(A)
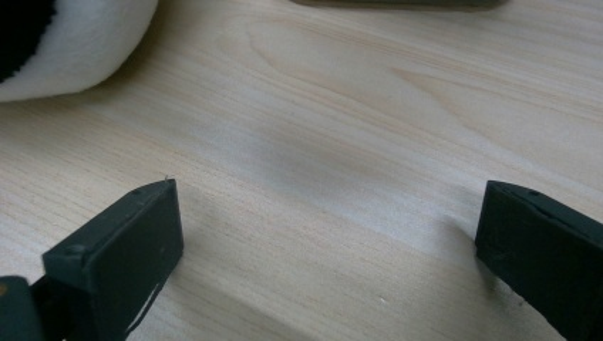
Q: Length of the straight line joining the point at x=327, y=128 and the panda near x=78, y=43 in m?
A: 0.090 meters.
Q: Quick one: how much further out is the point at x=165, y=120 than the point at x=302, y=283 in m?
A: 0.027 meters.
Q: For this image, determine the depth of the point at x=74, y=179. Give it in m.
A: 0.109 meters.
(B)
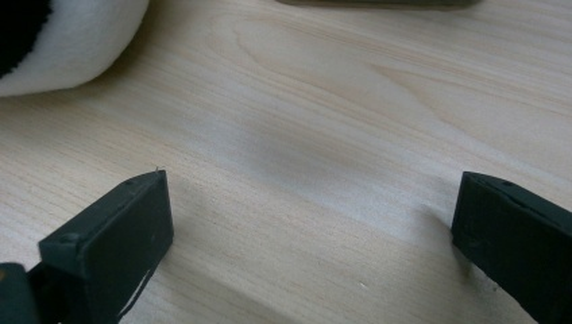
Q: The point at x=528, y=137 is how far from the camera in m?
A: 0.115 meters.
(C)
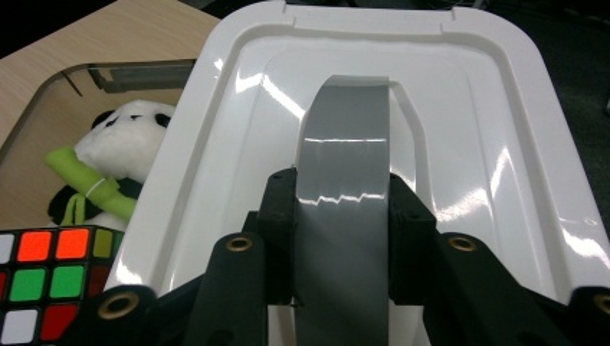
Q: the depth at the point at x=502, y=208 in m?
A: 0.111 meters.
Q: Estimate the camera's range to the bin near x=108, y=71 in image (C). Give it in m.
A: 0.281 meters.
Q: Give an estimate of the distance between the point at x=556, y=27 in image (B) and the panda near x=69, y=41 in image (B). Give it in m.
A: 0.214 meters.
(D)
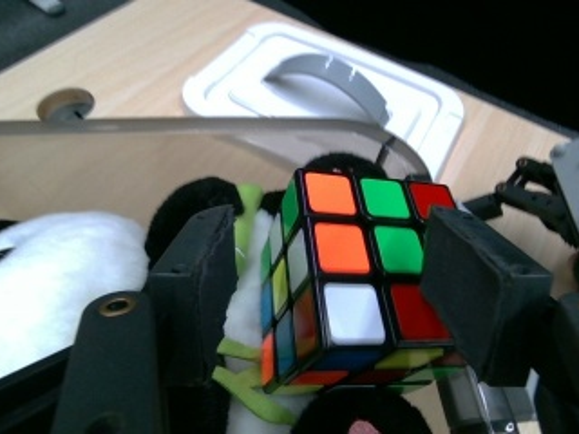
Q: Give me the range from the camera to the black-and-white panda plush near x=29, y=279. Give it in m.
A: 0.137 meters.
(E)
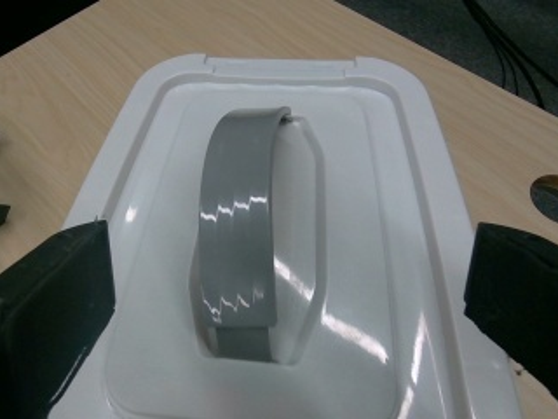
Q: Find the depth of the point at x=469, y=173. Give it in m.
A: 0.351 meters.
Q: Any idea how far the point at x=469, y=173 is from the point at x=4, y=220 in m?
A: 0.418 meters.
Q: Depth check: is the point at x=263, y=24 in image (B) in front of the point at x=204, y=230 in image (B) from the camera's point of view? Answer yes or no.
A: No.
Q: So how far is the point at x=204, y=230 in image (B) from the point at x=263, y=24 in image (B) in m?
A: 0.103 meters.
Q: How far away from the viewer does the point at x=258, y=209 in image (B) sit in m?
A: 0.102 meters.
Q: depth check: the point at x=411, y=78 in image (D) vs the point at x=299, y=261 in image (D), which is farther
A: The point at x=411, y=78 in image (D).
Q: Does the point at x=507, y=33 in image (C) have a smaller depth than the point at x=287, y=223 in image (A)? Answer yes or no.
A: No.
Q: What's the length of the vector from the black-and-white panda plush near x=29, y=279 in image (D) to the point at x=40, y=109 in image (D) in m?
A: 0.291 meters.
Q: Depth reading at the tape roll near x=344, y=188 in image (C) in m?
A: 0.079 meters.
